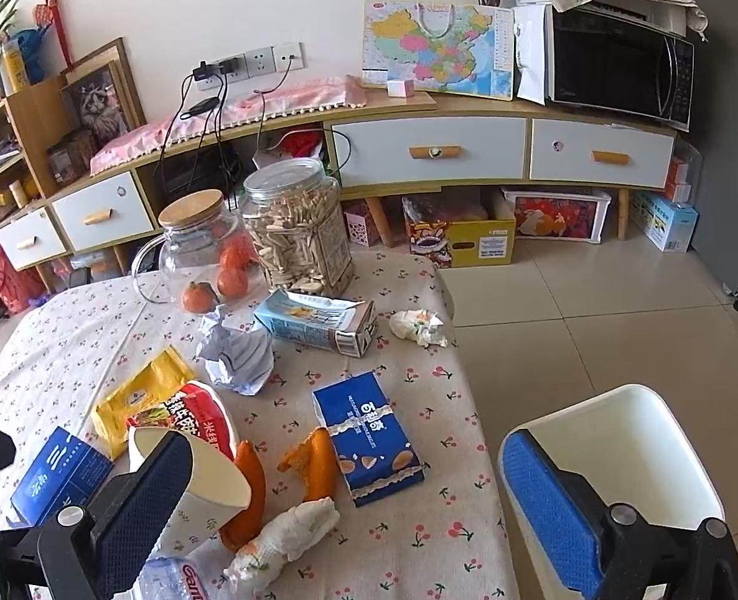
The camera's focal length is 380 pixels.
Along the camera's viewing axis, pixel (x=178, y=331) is 43.5 cm out.
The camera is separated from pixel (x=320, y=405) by 30.8 cm.
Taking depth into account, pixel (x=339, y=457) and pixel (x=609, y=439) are 35.6 cm apart.
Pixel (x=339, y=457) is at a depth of 27.0 cm.
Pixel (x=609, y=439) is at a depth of 39.4 cm.
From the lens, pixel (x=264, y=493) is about 24.6 cm away.
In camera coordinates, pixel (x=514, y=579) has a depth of 20.3 cm.
